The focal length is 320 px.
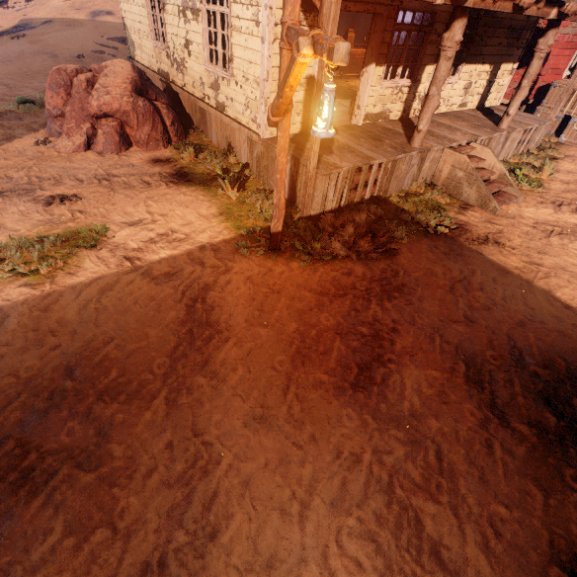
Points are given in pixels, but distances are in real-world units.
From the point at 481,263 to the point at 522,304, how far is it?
1.03m

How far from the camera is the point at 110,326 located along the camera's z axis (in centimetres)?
401

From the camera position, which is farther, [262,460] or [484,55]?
[484,55]

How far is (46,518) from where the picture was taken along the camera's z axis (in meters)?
2.59

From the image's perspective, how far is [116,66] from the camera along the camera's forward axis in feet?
25.4

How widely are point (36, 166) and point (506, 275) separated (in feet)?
32.6

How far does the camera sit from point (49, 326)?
3.93 m

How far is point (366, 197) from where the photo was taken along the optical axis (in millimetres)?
6946

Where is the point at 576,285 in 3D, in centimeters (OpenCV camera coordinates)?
(495, -7, 551)

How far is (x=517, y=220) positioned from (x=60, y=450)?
886 centimetres

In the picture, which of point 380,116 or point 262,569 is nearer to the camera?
point 262,569

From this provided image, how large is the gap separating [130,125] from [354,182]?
19.0 feet

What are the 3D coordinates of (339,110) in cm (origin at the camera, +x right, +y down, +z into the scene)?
(146, -517, 901)

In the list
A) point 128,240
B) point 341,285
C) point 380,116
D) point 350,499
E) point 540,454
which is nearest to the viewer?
point 350,499

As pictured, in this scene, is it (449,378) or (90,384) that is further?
(449,378)

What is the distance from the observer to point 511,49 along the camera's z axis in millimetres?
9904

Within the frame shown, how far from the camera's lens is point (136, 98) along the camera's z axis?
766 cm

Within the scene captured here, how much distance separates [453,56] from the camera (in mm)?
5929

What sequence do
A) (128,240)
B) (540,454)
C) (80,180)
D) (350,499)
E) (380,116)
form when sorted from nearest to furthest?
(350,499) → (540,454) → (128,240) → (80,180) → (380,116)

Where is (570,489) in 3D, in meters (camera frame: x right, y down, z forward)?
(2.71, 1.93, 3.14)

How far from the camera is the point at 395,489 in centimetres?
298

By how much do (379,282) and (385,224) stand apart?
1.88 meters

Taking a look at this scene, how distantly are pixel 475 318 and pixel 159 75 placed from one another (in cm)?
1161
